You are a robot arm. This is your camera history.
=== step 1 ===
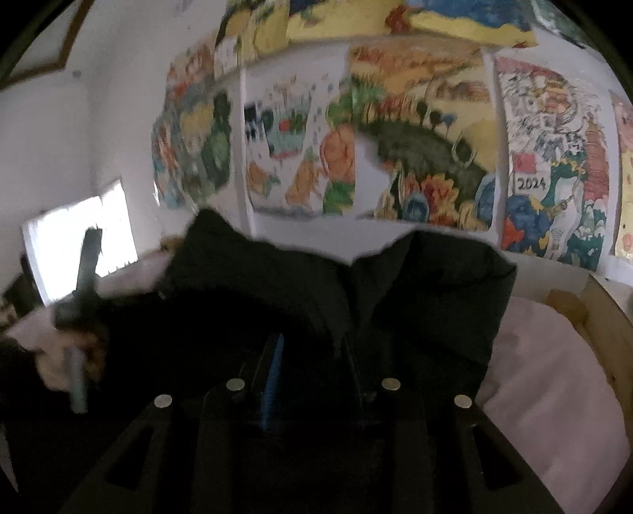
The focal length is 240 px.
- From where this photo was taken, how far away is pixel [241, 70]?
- 16.7 in
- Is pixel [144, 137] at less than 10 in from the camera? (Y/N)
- N
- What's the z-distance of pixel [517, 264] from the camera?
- 12.7 in
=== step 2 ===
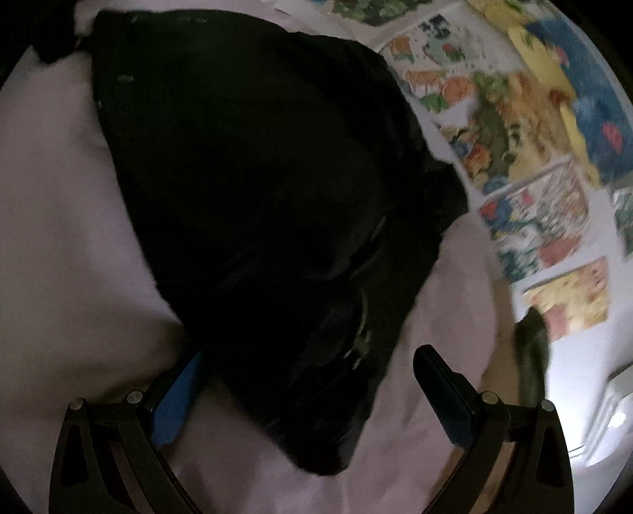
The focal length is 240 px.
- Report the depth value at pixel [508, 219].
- 19.8 in
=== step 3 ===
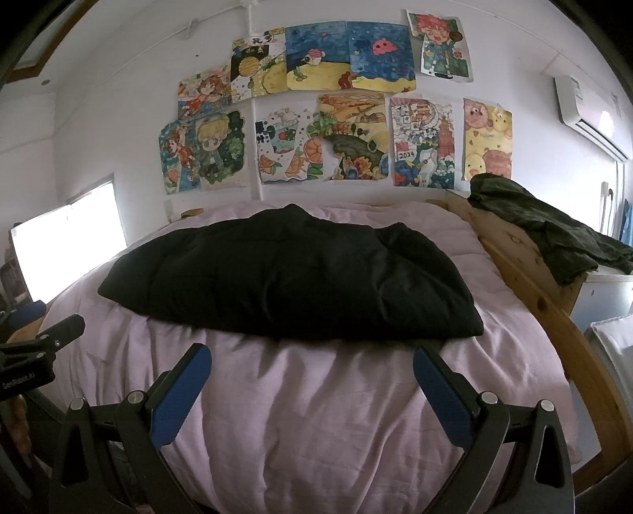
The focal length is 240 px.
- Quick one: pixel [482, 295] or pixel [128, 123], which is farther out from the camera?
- pixel [128, 123]
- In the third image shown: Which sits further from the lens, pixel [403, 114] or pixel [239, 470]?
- pixel [403, 114]
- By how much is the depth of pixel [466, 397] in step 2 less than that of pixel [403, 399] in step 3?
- 4.8 in
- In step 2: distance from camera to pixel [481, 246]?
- 22.9 in
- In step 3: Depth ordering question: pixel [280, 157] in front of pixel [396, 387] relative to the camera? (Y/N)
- N
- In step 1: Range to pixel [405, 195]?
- 15.6 in
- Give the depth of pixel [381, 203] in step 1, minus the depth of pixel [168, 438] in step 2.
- 14.3 in
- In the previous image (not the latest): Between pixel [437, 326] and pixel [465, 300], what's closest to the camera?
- pixel [437, 326]
